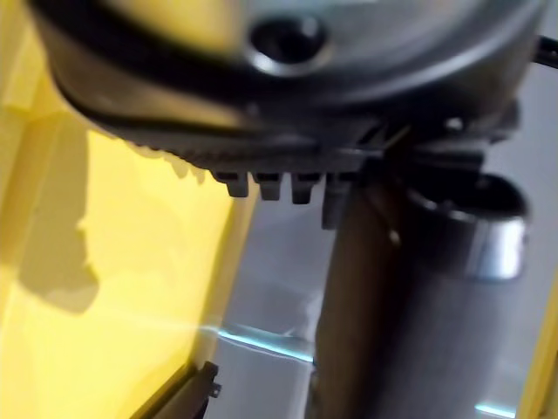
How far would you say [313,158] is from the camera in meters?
0.065

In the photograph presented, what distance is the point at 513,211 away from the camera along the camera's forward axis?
4.3 centimetres

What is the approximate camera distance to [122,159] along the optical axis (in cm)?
14.2

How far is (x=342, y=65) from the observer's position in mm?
43

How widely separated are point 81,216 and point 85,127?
43 mm

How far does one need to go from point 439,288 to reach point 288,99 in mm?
41

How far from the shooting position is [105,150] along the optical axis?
12.9 centimetres

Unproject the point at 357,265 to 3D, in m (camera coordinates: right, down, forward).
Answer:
(0.014, 0.009, 0.055)

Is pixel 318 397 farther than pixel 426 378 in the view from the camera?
Yes

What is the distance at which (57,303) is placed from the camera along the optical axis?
0.427 ft

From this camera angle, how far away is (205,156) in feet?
0.219

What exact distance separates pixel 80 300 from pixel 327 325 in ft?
0.490

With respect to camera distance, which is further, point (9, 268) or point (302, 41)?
point (9, 268)

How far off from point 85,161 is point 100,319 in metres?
0.103

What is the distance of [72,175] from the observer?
117mm

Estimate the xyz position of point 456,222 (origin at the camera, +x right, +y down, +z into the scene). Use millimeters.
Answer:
(25, 0, 40)

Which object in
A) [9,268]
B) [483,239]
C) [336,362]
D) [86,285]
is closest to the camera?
[483,239]

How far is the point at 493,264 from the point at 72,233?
163 mm

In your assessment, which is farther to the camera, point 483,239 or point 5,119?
point 5,119

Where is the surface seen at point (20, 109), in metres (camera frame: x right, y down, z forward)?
(-0.094, -0.040, 0.089)

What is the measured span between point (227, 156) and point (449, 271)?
54 mm

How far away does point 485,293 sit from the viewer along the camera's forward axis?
0.041 metres

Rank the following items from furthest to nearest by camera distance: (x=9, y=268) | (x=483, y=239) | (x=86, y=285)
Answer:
(x=86, y=285) > (x=9, y=268) > (x=483, y=239)
